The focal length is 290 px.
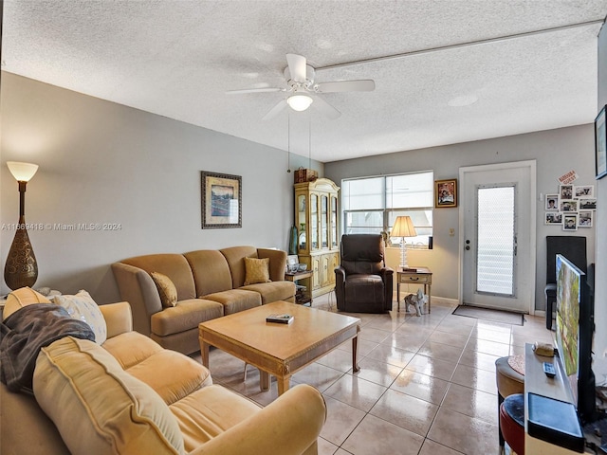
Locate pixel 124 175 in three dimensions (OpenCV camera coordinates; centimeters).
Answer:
(-193, -56, 319)

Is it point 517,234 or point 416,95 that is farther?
point 517,234

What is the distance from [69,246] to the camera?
281cm

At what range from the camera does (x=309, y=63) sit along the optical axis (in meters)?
2.31

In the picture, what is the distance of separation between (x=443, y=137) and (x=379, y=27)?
9.65 feet

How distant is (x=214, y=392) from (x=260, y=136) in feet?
11.7

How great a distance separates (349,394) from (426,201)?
3705 mm

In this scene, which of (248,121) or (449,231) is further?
(449,231)

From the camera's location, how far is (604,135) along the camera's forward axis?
192 cm

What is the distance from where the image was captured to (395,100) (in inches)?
119

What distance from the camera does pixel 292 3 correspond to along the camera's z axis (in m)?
1.71

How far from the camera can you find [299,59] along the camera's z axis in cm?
195

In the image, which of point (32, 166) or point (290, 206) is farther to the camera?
point (290, 206)

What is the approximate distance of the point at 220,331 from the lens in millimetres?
2219

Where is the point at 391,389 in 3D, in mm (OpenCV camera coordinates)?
(693, 1278, 2328)

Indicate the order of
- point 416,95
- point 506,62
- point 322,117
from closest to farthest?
1. point 506,62
2. point 416,95
3. point 322,117

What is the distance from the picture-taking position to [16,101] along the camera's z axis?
2.51 meters

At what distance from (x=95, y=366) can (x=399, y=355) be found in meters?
2.68

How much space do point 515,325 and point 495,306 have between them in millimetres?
753

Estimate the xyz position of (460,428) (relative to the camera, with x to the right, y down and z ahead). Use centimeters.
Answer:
(101, 129, 189)

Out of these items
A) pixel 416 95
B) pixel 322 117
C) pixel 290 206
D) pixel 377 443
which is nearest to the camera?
pixel 377 443

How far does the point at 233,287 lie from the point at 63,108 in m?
2.60

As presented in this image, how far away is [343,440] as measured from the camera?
180cm
